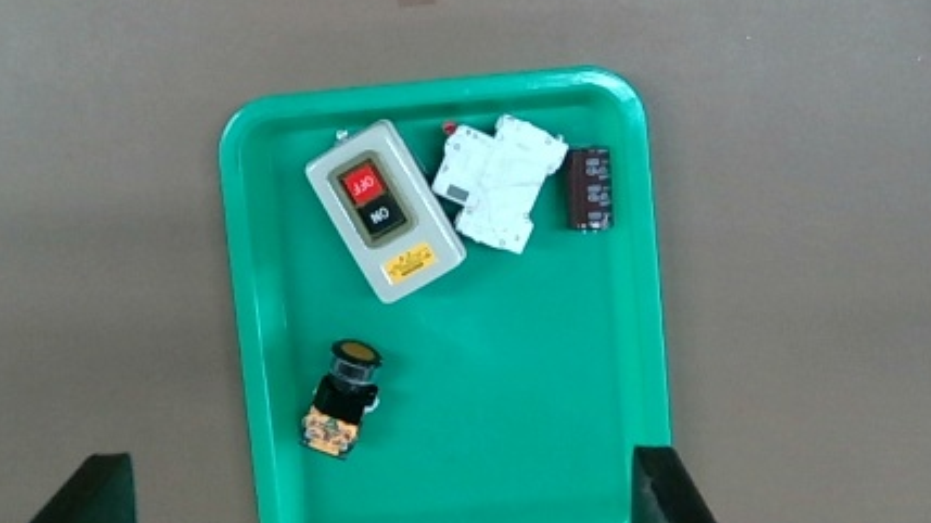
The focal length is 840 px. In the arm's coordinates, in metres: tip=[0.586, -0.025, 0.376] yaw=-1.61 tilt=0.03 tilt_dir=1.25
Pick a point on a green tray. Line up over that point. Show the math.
Green tray: pixel (485, 485)
Going straight down, the gripper lands at: (441, 208)
Offset right in the image ≈ 0.025 m
Offset up in the image ≈ -0.191 m
Image right, in the arm's axes = (cos(yaw), sin(yaw)) = (cos(-1.61), sin(-1.61)) = (-0.039, -0.999)
Image up, in the arm's axes = (-sin(yaw), cos(yaw)) = (0.999, -0.039)
Move = offset right × image right + offset up × image up = 0.025 × (-0.039, -0.999) + (-0.191) × (0.999, -0.039) = (-0.192, -0.018) m
Goal = tip + move = (0.586, -0.025) + (-0.192, -0.018) = (0.394, -0.043) m
Length of the move = √((-0.192)² + (-0.018)²) = 0.193 m
Lined up to begin with (within 0.02 m)? 0.193 ≥ 0.02, so no
